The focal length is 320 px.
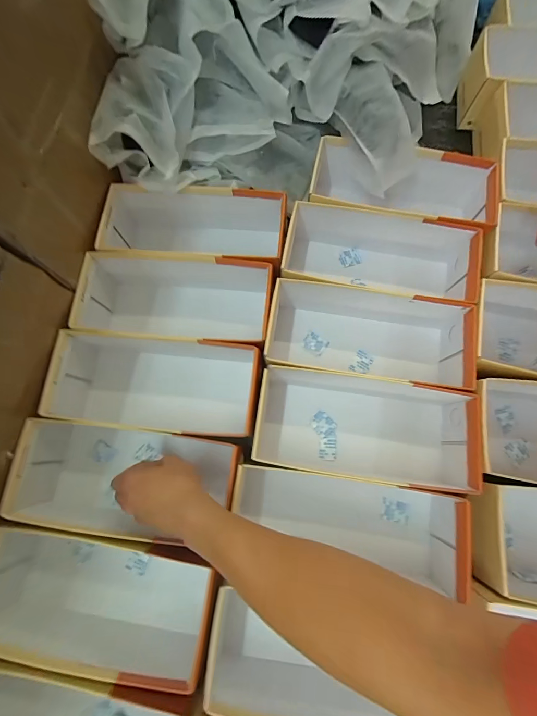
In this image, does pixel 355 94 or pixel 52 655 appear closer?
pixel 52 655

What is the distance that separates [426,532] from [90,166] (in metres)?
0.727

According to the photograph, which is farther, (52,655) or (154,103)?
(154,103)

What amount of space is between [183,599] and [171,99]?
2.287 feet

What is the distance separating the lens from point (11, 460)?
0.400 metres

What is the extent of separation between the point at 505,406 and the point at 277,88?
58.8 centimetres

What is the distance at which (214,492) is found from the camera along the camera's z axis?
467 mm

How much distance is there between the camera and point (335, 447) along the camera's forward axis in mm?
477

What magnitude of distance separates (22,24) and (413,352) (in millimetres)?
634

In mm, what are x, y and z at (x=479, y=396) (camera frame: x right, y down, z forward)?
(268, 49, 404)

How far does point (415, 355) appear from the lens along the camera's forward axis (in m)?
0.509

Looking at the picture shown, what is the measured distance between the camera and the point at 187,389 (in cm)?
51.1

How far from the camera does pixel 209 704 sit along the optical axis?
13.42 inches

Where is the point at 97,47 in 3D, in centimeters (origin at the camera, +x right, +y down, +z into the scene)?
(-23.2, -42.2, 43.1)

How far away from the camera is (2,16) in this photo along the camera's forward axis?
1.090ft

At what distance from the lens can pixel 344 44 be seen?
45.6 cm

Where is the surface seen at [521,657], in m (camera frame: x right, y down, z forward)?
(0.128, 0.152, 0.161)

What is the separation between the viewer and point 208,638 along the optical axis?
39.1 cm

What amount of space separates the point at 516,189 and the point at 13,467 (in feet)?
2.943

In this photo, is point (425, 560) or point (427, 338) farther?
point (427, 338)

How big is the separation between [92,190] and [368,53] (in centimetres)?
46.6
